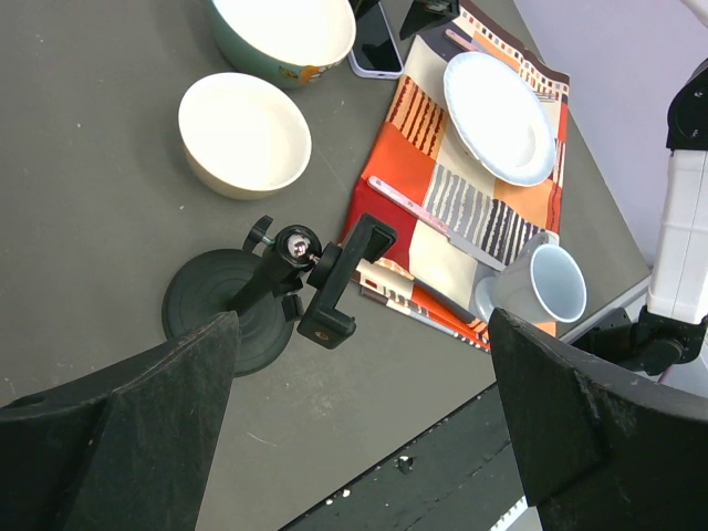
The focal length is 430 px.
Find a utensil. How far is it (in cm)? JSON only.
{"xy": [281, 41], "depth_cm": 48.4}
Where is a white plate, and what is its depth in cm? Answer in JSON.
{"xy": [500, 118], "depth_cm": 62.8}
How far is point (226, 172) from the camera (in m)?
0.404
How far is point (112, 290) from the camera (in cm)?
34.0
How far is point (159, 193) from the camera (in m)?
0.381
